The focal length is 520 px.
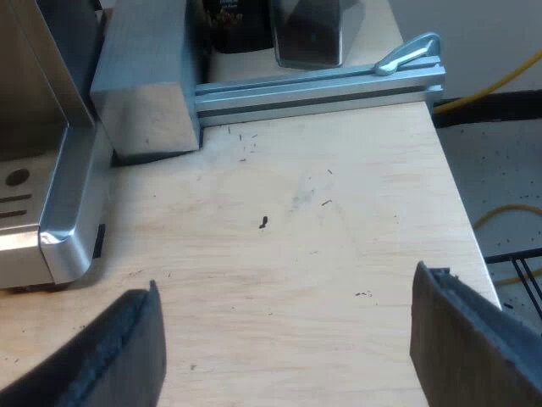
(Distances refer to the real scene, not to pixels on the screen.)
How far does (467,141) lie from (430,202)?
1.25 meters

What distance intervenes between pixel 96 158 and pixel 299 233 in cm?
18.4

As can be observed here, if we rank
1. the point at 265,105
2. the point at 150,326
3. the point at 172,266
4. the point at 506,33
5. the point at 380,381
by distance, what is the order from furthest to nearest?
the point at 506,33 > the point at 265,105 > the point at 172,266 > the point at 380,381 > the point at 150,326

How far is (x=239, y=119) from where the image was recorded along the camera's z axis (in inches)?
20.54

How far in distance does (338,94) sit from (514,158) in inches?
46.73

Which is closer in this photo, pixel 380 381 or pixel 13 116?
pixel 380 381

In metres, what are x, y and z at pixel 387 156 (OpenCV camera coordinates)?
(0.099, -0.051, 0.471)

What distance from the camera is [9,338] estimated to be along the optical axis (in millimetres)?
392

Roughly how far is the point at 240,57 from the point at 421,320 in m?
0.52

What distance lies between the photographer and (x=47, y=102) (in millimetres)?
435

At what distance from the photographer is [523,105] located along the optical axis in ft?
5.16

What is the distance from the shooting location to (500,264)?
1.30 metres

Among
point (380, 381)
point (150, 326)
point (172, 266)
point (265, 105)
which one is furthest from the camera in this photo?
point (265, 105)

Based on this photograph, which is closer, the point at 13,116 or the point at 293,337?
the point at 293,337

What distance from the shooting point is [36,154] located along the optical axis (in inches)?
17.36

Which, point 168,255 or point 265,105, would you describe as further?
point 265,105

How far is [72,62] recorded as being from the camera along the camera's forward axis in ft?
1.40

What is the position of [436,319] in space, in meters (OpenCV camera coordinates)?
(0.031, 0.021, 0.103)

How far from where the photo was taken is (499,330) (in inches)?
3.37

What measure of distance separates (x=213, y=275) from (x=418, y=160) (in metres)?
0.21

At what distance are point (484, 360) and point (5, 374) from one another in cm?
37.9

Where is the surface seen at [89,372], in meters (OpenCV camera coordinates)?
(-0.028, 0.024, 0.077)

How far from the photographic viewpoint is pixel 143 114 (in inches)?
18.21
